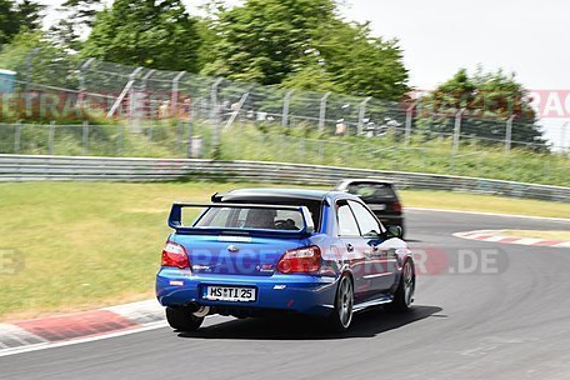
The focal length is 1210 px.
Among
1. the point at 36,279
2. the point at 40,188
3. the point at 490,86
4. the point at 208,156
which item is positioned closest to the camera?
the point at 36,279

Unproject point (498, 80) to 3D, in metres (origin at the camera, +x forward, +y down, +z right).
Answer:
(68.47, -6.25, 12.20)

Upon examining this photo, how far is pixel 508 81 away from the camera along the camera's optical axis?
68198 millimetres

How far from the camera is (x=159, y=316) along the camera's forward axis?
1410 cm

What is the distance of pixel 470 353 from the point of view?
11557mm

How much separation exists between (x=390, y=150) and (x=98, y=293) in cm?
3552

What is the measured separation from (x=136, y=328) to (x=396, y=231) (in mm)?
3196

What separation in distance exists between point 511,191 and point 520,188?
40cm

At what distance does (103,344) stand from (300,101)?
125 feet

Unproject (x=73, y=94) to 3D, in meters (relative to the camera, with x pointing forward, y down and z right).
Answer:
(42.77, -3.38, -7.46)

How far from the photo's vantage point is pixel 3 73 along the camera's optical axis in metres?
40.3

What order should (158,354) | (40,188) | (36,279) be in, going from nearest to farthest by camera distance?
(158,354), (36,279), (40,188)

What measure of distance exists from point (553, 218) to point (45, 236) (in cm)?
2194

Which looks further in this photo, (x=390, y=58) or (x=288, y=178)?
(x=390, y=58)

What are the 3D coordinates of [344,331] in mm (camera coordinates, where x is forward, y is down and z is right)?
(12768, 1493, 627)

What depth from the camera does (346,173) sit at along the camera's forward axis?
46.6 metres

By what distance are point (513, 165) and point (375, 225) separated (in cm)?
3778

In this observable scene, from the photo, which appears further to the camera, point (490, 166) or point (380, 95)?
point (380, 95)

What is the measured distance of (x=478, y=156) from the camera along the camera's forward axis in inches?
2014

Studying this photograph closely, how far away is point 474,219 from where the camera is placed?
35374 millimetres

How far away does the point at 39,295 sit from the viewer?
15230 millimetres

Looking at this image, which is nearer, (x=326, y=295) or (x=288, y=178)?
(x=326, y=295)

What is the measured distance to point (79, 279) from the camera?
661 inches
